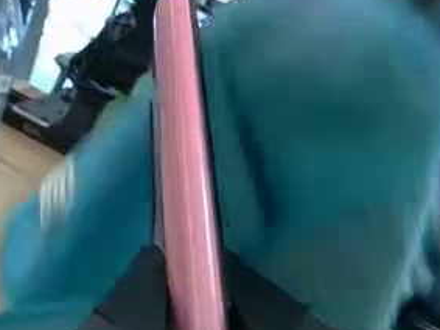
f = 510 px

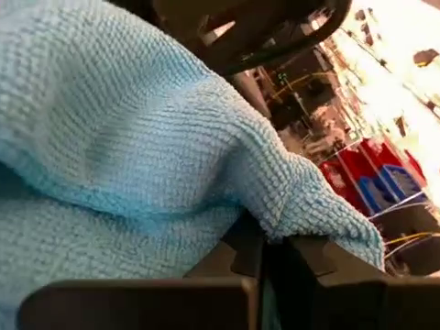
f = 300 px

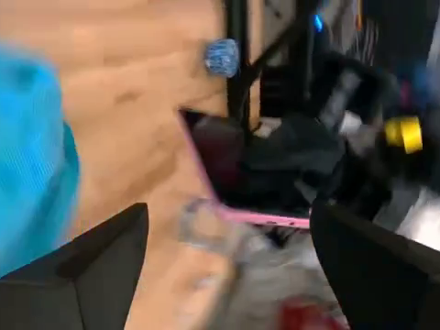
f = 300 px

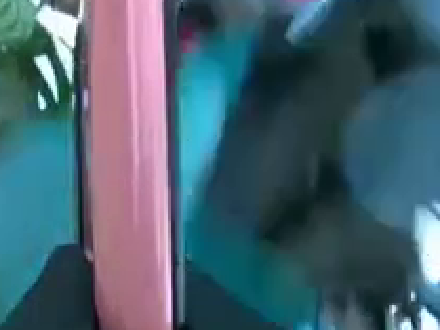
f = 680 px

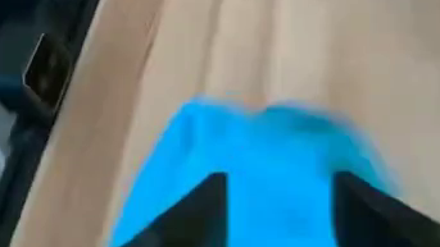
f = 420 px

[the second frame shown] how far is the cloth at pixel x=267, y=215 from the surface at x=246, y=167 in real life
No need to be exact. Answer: 14 millimetres
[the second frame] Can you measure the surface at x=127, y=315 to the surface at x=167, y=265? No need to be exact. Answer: 60 millimetres
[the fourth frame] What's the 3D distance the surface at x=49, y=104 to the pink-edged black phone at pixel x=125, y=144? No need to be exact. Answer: 262 millimetres
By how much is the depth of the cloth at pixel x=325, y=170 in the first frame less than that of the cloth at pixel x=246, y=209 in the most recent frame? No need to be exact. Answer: 112 millimetres
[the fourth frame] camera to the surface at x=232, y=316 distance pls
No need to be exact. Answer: 82 millimetres
